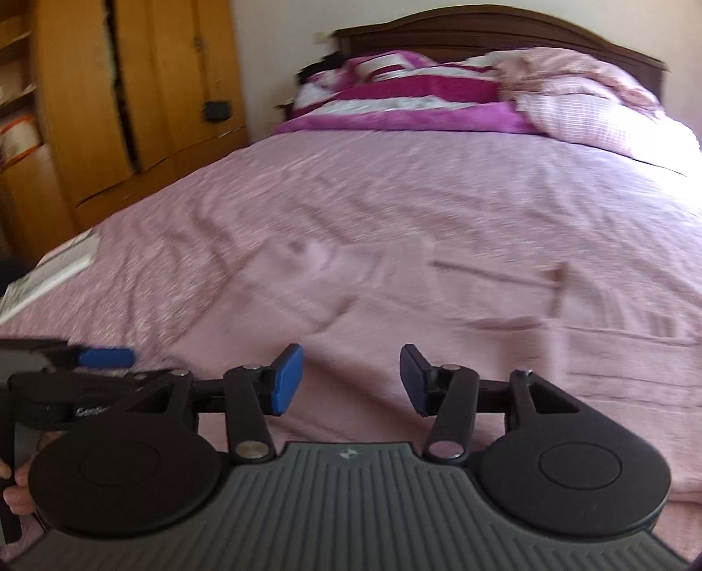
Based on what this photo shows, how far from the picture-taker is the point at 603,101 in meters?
0.764

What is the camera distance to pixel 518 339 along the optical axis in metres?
0.204

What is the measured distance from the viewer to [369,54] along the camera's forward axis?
1734mm

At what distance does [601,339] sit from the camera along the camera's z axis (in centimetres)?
19.5

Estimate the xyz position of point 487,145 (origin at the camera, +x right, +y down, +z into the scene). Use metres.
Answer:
(0.377, -0.355, 0.792)

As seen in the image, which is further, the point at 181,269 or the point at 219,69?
the point at 219,69

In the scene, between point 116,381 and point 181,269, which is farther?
point 181,269

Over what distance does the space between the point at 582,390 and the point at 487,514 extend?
183 mm

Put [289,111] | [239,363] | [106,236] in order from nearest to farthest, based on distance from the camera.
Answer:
[239,363] → [106,236] → [289,111]

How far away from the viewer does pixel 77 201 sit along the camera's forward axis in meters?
1.330

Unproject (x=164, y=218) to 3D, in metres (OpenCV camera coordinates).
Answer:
(-0.344, -0.105, 0.533)

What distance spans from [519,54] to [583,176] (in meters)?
1.086

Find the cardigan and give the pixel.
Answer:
[483, 374]

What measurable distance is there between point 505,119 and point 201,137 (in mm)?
2055

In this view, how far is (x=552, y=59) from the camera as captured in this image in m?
0.991

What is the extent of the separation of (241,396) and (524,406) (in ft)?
0.239

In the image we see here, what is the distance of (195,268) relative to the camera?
36.0 centimetres

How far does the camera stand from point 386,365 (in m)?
0.197
